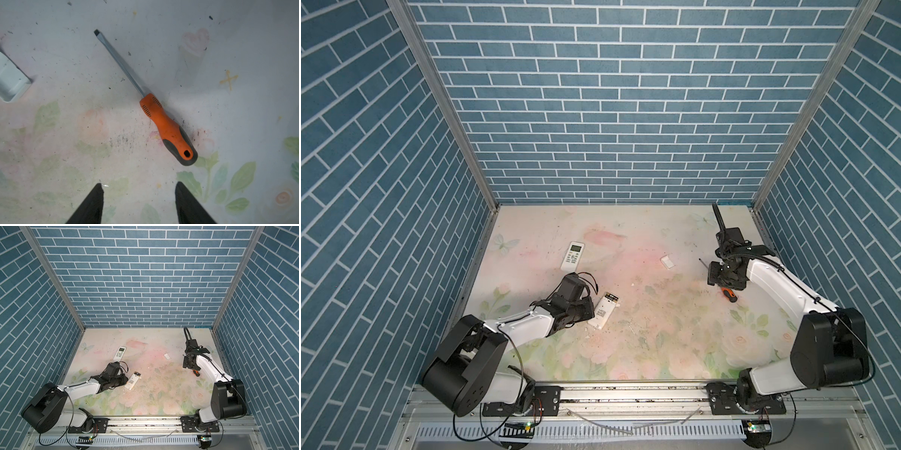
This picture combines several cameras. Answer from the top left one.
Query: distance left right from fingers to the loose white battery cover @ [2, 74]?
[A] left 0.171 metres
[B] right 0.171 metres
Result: A
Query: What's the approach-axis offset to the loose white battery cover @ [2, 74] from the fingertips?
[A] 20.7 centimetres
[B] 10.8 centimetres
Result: B
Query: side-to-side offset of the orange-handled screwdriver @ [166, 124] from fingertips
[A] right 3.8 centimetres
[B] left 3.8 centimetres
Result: A
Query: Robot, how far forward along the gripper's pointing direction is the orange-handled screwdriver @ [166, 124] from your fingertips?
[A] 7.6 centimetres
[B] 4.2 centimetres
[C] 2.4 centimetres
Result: A
